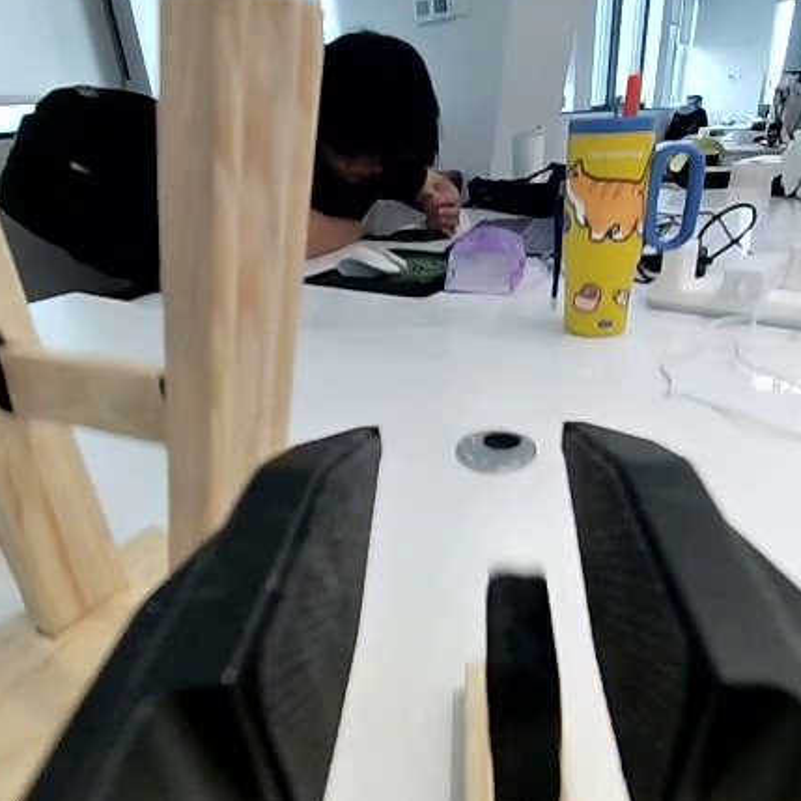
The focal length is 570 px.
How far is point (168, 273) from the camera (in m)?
0.146
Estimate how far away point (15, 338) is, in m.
0.229
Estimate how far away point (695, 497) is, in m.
0.067
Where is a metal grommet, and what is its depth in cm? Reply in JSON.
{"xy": [499, 450], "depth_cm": 40.3}
